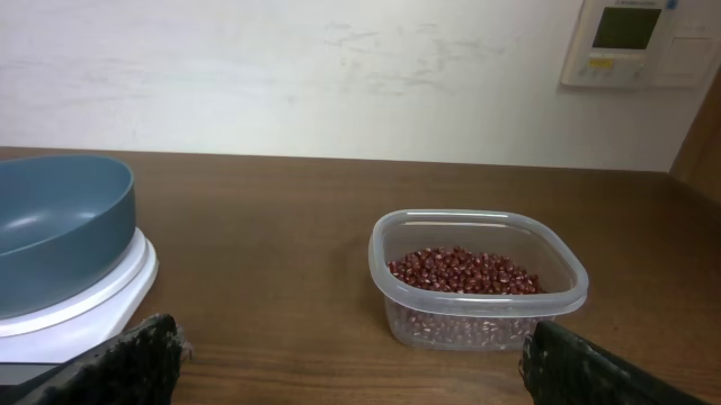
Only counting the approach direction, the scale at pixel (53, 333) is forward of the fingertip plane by 13 cm.
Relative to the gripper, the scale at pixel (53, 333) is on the left.
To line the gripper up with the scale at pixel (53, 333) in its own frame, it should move 22 cm left and 13 cm down.
